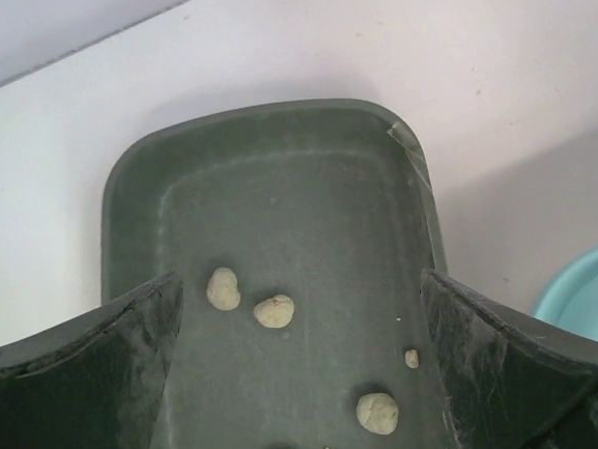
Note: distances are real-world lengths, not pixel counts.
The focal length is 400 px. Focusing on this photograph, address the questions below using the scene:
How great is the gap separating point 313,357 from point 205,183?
18.3cm

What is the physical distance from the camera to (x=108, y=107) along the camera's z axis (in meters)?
0.412

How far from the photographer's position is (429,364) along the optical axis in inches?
12.59

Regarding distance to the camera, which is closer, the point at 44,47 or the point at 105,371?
the point at 105,371

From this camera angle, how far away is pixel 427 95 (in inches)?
14.12

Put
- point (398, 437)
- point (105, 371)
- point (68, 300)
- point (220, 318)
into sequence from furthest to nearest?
point (68, 300)
point (220, 318)
point (398, 437)
point (105, 371)

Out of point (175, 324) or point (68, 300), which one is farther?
point (68, 300)

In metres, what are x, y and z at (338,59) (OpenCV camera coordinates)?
(0.037, -0.154, 0.378)

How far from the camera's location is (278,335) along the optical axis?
345mm

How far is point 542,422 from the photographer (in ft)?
0.240

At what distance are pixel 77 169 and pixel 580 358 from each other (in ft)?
1.450

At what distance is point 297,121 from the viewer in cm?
32.4

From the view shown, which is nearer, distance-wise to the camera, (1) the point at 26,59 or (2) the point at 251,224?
(2) the point at 251,224

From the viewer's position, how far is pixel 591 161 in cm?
32.7

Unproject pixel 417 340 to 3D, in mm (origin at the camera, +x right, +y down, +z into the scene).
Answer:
(97, 95, 326)

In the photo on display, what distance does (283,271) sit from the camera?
35.3cm

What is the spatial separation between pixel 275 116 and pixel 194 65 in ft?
0.467

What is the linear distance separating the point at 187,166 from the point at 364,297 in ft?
0.639

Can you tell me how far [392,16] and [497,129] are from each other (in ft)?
0.474

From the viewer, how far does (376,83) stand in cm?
36.8

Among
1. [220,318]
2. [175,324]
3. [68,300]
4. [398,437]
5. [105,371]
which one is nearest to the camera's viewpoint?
[105,371]

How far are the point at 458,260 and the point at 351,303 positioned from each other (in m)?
0.096

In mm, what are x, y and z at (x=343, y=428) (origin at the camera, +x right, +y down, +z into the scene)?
(36, 167, 324)
